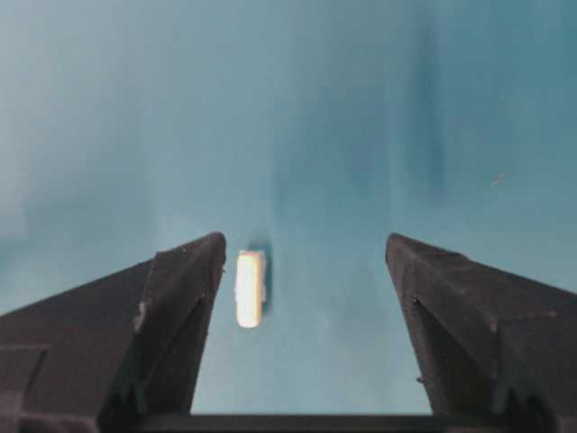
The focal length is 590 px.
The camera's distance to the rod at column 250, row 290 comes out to 6.9 inches.
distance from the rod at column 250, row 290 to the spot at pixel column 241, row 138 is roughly 1.8 inches
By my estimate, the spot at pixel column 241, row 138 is 6.8 inches from the camera.
